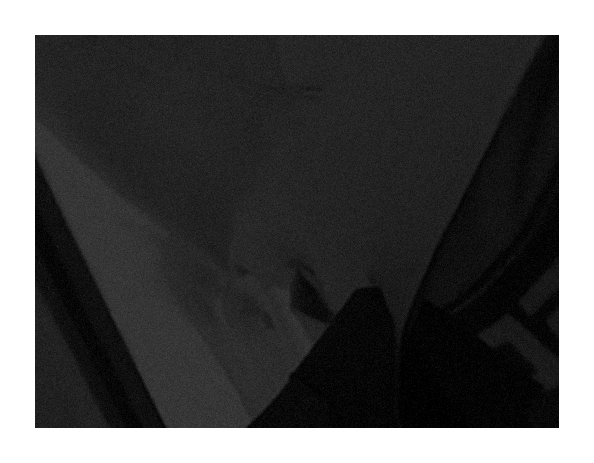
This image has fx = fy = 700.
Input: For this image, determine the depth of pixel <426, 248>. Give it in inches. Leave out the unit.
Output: 4.5
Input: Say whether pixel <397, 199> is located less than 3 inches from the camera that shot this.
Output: No
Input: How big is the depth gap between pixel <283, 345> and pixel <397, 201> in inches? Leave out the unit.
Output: 4.2
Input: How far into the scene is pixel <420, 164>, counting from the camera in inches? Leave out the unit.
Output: 4.7
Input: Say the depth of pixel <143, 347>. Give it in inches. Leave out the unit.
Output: 9.3
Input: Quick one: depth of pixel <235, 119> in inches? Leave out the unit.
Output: 6.8
